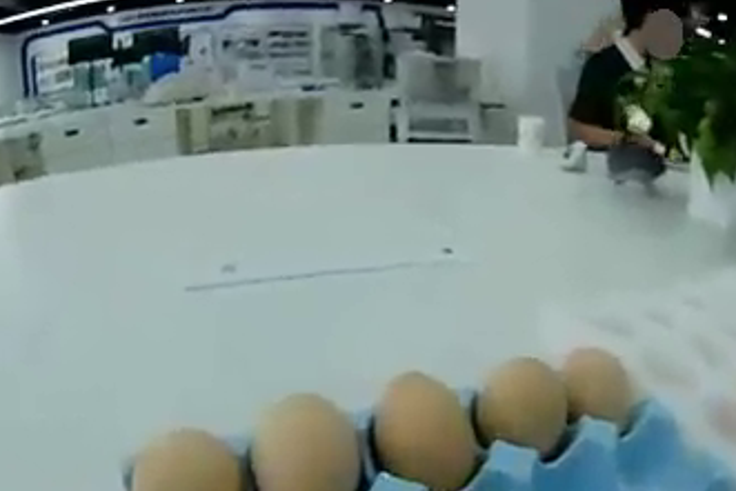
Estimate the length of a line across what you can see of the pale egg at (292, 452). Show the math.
Actual size ≈ 3.9 cm
Edges: (252, 460), (359, 439)
Size in pixels = √((359 − 252)² + (460 − 439)²) = 109 px
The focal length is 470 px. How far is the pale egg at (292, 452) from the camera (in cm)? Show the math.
Depth = focal length × actual size / size in pixels = 470 × 3.9 / 109 = 16.8 cm
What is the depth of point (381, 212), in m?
0.555
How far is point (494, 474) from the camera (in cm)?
15.6
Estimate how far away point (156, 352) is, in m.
0.294
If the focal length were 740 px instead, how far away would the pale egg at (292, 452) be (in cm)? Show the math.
Depth = focal length × actual size / size in pixels = 740 × 3.9 / 109 = 26.5 cm
